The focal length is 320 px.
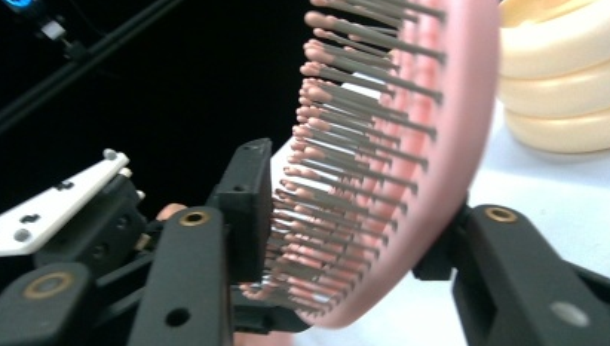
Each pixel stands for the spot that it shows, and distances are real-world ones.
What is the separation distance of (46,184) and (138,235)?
103.6cm

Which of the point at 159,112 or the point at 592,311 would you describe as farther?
the point at 159,112

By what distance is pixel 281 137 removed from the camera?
128.5 cm

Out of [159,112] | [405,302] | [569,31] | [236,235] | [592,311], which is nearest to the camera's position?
[592,311]

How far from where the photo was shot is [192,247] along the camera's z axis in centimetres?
6.3

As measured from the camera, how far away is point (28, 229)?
0.15 meters

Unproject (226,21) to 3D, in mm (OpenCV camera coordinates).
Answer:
(-270, -521, 1103)

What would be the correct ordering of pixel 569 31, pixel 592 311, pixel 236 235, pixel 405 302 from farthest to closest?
1. pixel 405 302
2. pixel 569 31
3. pixel 236 235
4. pixel 592 311

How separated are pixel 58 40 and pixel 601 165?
1150mm

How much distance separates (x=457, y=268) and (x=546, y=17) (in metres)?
0.25

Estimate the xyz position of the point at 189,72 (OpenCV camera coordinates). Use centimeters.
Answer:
(-39.4, -34.4, 109.5)

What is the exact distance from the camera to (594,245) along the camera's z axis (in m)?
0.18

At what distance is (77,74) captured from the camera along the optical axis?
35.24 inches

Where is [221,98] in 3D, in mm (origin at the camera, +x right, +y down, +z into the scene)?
(-300, -268, 1163)

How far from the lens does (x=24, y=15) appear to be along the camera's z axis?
2.721 ft

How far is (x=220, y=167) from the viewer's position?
1.22 meters

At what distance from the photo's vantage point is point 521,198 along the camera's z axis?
0.739 feet

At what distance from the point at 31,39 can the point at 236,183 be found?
43.44 inches

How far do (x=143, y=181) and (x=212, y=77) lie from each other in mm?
437

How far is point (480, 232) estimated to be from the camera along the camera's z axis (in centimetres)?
6.8

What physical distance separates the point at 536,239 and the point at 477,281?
1.5 cm

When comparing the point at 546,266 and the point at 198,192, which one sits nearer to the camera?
the point at 546,266
